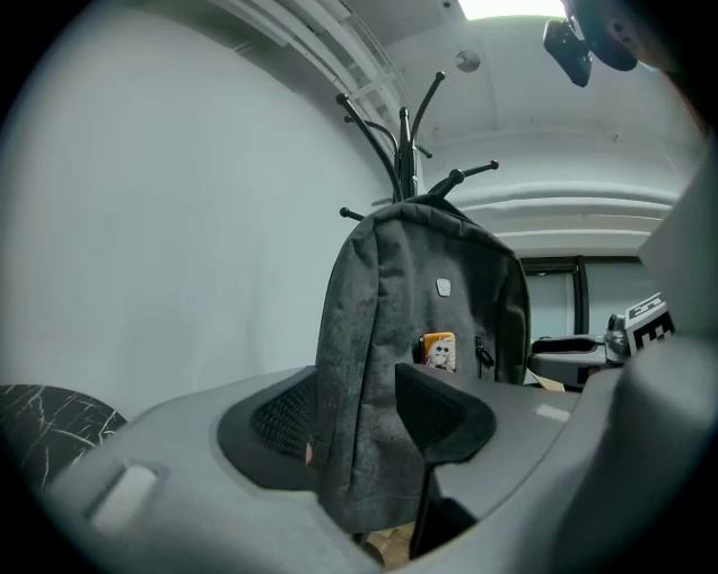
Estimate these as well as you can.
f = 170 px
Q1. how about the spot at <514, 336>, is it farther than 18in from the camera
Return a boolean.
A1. False

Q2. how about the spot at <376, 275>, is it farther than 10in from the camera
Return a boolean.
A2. False

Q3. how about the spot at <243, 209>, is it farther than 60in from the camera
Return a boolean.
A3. False

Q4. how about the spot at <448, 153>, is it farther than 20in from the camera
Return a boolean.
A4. True

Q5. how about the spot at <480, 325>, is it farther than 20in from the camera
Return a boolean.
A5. False

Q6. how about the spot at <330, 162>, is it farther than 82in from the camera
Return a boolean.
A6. False

